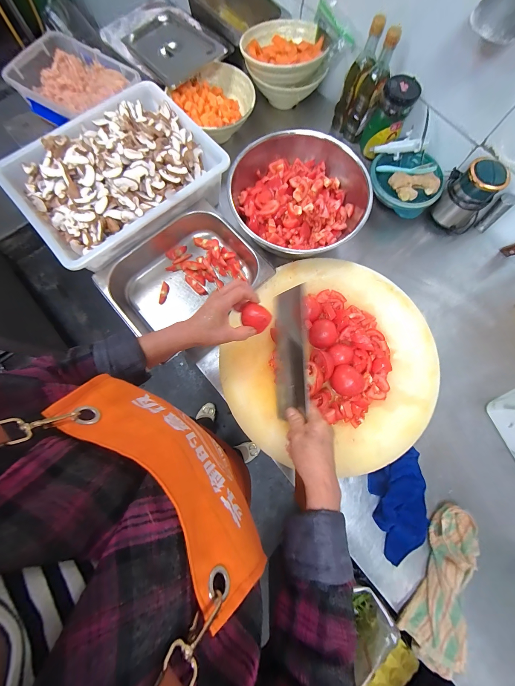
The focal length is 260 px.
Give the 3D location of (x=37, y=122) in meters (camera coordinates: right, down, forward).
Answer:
(-0.637, -0.640, 0.740)

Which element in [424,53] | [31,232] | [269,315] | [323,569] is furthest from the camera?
[31,232]

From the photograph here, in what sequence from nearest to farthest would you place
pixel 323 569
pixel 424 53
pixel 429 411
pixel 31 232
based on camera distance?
pixel 323 569, pixel 429 411, pixel 424 53, pixel 31 232

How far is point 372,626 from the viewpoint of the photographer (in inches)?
28.77

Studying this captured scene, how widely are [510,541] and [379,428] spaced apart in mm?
375

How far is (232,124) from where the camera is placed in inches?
25.47

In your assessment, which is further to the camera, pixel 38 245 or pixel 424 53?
pixel 38 245

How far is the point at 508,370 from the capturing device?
1.960 feet

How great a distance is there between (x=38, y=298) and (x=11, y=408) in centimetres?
164.9

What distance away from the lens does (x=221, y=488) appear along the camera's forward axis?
0.877ft

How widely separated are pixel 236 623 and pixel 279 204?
2.144 feet

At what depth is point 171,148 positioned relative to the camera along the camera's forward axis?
0.574 m

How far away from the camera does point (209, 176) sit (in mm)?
566

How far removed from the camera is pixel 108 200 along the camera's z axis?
53.0cm

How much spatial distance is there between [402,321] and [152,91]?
2.706ft

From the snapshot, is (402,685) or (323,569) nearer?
(323,569)

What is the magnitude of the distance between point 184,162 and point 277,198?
237mm

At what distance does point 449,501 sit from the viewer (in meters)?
0.530

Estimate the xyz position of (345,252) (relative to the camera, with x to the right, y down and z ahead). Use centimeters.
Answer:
(22.5, -23.0, 65.2)

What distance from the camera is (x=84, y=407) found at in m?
0.237

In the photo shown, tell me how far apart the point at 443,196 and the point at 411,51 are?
0.320 metres

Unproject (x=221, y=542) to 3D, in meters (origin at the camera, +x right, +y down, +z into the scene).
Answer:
(-0.031, 0.172, 0.220)

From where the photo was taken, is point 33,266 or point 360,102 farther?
point 33,266
